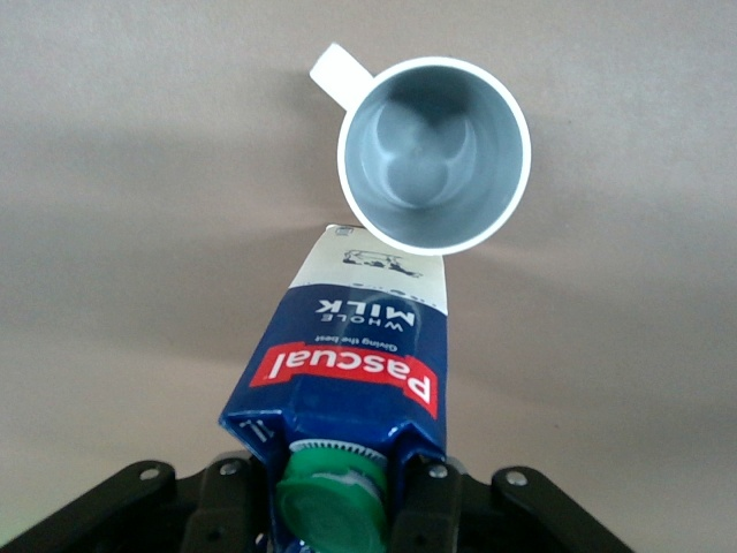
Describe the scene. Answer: A black gripper holds a blue and white carton with printed lettering and a screw top. A white mug, seen from above, sits next to the far end of the carton. The background is a plain beige-grey surface.
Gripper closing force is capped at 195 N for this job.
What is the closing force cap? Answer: 195 N
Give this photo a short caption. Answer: Gripper holding a carton near a mug
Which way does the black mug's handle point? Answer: The mug is white; its handle points to the upper left.
I'm trying to figure out how much farther back the surface at (413, 216) is than the milk at (347, 358). Any idea? Answer in cm. Answer: 13.0
